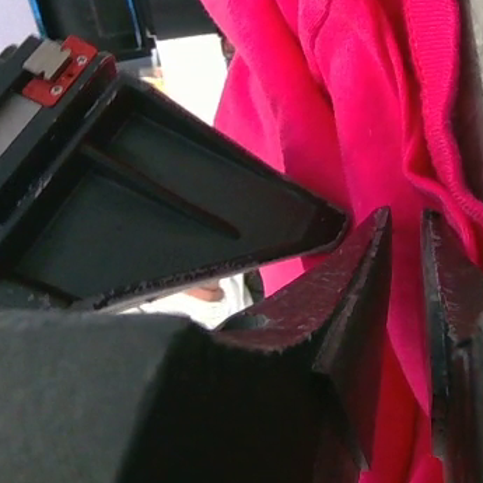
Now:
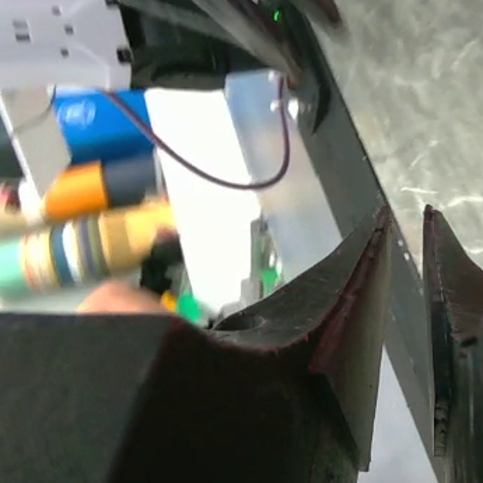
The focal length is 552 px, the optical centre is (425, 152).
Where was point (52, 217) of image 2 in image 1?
hidden
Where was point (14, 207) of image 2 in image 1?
hidden
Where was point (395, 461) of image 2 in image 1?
hidden
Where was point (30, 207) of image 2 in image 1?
hidden
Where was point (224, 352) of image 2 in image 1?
on the gripper
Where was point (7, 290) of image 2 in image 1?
hidden
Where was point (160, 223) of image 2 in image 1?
hidden
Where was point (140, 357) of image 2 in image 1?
on the gripper
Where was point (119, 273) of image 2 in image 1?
hidden
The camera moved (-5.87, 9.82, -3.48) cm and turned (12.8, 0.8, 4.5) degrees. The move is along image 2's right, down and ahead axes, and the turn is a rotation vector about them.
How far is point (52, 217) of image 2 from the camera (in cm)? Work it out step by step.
Same point in image 1: hidden, so can't triangulate
Depth by eye ≈ 246.5 cm
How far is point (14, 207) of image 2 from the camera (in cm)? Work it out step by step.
Same point in image 1: hidden, so can't triangulate
Depth by eye ≈ 238.9 cm
